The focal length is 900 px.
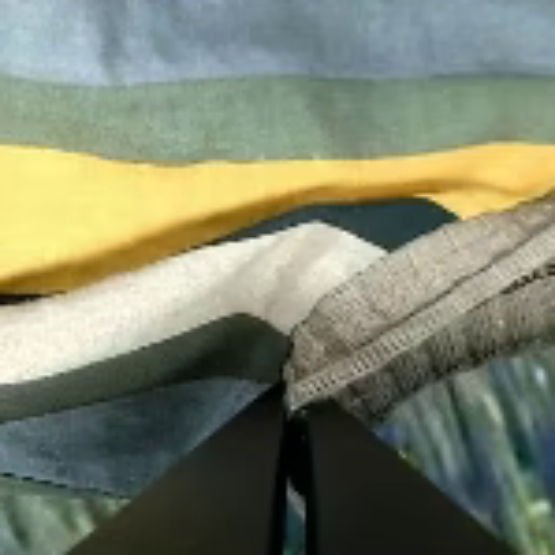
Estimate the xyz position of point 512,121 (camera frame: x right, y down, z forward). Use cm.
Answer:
(4.5, -3.0, 16.9)

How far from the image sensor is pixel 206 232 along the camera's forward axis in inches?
6.61

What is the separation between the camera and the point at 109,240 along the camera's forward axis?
168 mm

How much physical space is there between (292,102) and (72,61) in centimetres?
4.1

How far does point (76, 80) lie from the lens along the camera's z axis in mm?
163

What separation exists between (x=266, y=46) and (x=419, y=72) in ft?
0.097

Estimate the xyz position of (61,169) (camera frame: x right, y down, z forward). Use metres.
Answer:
(-0.040, -0.020, 0.166)

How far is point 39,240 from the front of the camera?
0.167 meters

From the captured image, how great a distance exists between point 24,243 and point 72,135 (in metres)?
0.022

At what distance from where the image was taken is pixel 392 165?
168 millimetres

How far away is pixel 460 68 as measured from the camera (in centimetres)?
17.0

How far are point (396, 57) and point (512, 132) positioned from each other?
0.026m

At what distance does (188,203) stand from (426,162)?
46 mm

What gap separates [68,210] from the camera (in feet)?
0.548

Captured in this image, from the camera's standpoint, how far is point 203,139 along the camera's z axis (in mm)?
166

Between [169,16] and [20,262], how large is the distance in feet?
0.174

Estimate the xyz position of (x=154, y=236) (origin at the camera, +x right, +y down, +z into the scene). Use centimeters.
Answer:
(-2.3, -0.8, 16.8)

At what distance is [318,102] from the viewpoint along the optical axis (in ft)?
0.546
